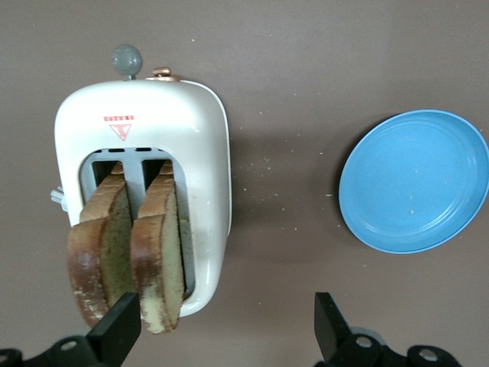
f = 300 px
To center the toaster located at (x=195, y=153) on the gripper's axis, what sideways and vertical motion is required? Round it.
The gripper should go 0.03 m left and 0.08 m up.
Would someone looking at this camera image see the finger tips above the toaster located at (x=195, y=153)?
No.
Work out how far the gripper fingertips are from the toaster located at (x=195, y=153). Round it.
It's 0.12 m.
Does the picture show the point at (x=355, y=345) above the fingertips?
No.
